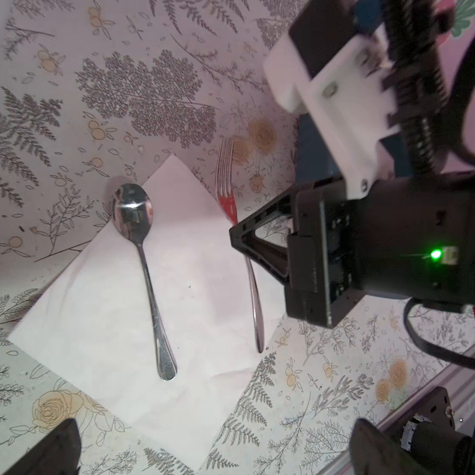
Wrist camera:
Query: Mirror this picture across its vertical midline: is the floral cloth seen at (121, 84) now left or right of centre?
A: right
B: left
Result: A
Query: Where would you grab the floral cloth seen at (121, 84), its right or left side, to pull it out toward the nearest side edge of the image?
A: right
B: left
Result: B
